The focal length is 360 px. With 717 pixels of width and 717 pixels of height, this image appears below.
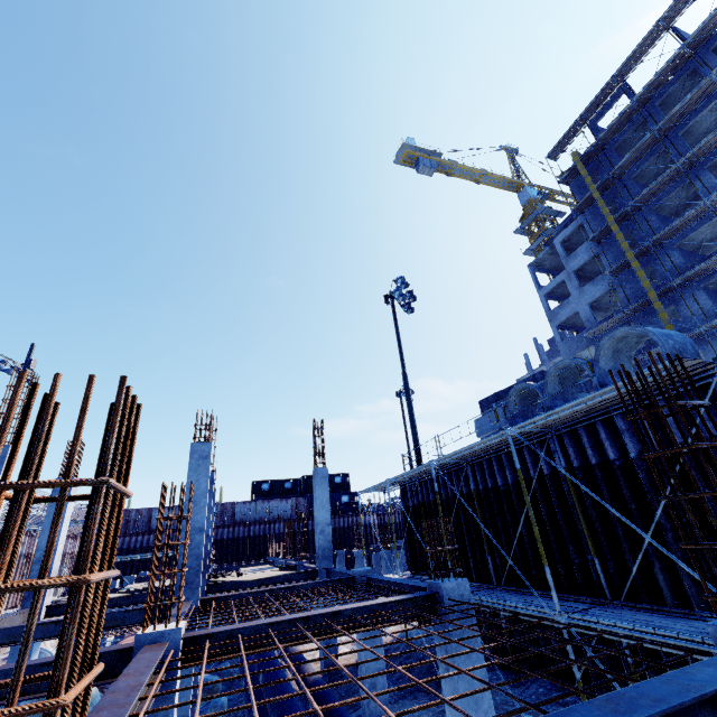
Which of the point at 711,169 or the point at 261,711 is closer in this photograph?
the point at 261,711

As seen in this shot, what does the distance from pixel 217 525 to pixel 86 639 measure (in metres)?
39.5

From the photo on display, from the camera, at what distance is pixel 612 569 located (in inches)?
319

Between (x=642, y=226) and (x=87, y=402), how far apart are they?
40.2m

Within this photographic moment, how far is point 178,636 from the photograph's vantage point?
523 centimetres

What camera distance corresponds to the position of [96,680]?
16.3 feet

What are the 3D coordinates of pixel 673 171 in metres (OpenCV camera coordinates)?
(24.26, -14.35, 27.58)

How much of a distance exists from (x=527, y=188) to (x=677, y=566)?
64.2m

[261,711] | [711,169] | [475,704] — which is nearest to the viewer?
[475,704]

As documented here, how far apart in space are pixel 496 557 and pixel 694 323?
1069 inches

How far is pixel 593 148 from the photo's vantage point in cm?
3350

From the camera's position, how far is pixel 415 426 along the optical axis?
62.1ft

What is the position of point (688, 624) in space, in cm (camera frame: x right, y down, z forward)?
(558, 450, 606)

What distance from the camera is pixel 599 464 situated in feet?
28.1

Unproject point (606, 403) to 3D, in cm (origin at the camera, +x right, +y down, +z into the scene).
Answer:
(546, 100, 789)

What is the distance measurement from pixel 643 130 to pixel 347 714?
4623 centimetres

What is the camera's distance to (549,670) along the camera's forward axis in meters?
3.25

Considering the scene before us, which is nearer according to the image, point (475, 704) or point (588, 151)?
point (475, 704)

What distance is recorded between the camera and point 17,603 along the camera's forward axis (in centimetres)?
2152

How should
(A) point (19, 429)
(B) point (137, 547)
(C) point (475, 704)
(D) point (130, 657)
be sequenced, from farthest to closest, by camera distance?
(B) point (137, 547) > (C) point (475, 704) > (D) point (130, 657) > (A) point (19, 429)

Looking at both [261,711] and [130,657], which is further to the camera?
[261,711]

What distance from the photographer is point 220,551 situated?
34812 mm

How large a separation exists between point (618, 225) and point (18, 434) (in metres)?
41.7
